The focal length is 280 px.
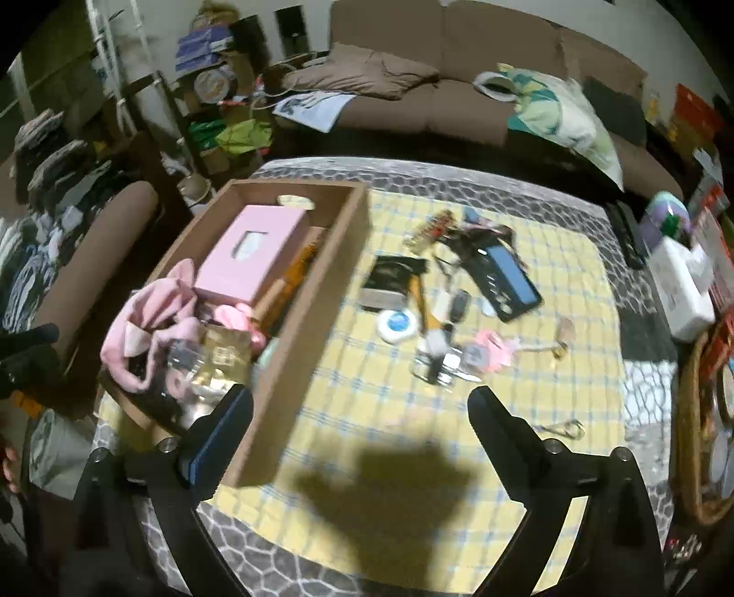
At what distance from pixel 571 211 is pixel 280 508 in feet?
2.185

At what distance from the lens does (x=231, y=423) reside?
0.278 ft

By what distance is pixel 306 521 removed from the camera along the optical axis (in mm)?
213

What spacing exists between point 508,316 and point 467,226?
133mm

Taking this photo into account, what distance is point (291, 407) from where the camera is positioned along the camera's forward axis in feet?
0.833

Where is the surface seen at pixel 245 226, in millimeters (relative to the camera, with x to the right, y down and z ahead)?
(-174, -118, 390)

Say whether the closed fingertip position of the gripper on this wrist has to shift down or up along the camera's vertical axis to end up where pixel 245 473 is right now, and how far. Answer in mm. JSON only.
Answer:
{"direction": "down", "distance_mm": 95}

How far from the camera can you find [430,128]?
0.822 m

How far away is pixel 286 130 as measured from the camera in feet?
3.164

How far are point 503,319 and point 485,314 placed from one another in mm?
25

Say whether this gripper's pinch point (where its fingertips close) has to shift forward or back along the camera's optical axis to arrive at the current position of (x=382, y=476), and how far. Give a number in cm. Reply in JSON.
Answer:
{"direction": "forward", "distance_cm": 10.8}

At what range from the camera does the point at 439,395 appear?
10.91 inches

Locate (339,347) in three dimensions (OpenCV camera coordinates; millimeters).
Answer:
(-23, 48, 315)

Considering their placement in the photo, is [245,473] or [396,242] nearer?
[245,473]

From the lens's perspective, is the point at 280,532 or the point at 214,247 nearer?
the point at 280,532

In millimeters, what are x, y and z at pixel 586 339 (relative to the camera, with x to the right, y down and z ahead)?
(300, 46, 283)

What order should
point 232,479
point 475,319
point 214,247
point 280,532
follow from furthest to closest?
point 214,247, point 475,319, point 280,532, point 232,479

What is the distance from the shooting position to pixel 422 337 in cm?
31.3

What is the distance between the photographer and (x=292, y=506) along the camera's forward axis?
222mm

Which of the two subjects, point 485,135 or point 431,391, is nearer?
point 431,391

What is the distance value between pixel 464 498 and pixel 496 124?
994 millimetres

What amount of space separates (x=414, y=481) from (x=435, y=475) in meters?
0.021

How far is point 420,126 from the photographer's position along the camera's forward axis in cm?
82.5

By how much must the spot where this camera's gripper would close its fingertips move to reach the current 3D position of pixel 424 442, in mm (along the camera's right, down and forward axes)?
(62, 99, 123)

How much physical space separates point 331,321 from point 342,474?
0.546 feet

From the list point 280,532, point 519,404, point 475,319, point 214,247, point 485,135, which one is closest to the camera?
point 280,532

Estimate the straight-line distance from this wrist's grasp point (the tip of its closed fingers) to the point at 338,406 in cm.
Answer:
16.7
